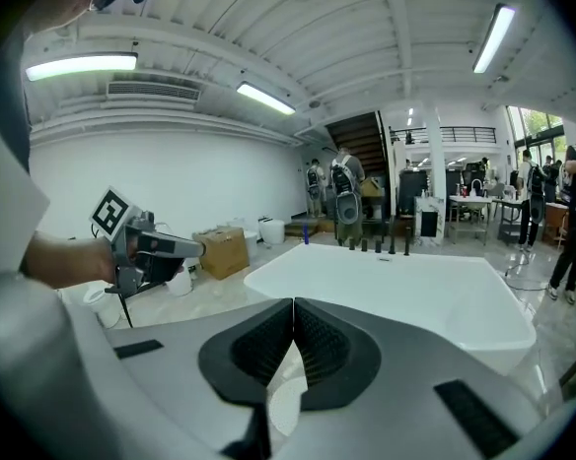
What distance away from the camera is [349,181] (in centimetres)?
205.8

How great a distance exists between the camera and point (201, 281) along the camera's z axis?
6.936ft

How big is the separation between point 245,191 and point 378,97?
3.599 metres

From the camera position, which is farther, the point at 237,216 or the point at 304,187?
the point at 304,187

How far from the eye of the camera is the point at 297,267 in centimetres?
103.2

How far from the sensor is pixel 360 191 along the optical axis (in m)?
2.172

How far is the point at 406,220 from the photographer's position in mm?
2647

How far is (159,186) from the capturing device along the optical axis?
1.943 m

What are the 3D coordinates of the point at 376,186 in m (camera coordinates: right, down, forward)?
(1.866, -0.906, 2.784)

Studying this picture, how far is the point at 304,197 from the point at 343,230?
305.9 cm

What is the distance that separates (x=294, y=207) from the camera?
4835mm

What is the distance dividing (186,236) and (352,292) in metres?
2.720

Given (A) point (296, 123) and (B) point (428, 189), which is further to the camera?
(A) point (296, 123)

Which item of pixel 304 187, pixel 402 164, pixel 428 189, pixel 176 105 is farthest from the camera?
pixel 304 187

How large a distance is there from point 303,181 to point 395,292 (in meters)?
4.982

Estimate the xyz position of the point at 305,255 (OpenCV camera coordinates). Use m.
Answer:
(0.139, 0.209, 1.191)

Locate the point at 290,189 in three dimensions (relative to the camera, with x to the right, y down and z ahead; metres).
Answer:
(0.075, -1.286, 4.613)

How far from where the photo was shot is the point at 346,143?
12.423 feet

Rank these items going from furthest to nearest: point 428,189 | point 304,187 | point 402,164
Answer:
point 304,187 → point 402,164 → point 428,189

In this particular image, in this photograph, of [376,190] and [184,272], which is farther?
[376,190]

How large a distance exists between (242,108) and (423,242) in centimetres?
431.8

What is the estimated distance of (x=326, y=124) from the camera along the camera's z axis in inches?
129.16

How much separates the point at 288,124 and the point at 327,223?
2.816 meters
